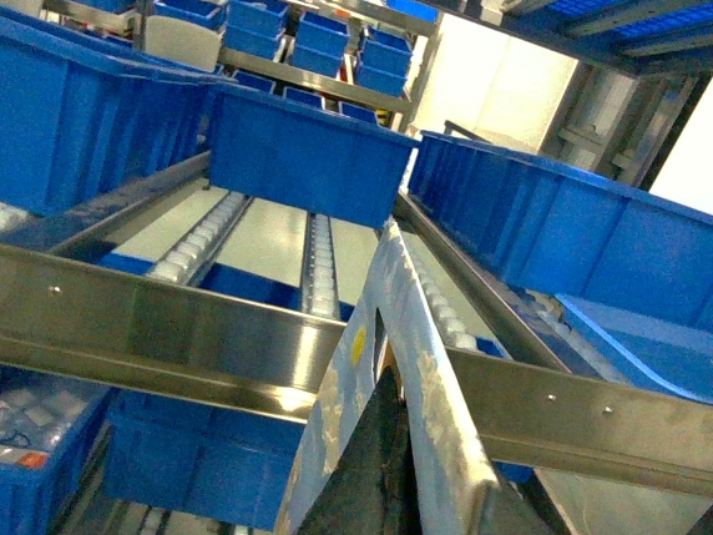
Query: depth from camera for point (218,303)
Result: 40 cm.
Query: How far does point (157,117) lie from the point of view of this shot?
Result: 66 cm.
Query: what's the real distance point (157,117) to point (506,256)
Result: 51 cm.
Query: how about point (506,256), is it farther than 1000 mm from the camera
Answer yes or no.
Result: No.
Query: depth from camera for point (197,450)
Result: 79 cm.
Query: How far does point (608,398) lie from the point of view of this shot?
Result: 45 cm.
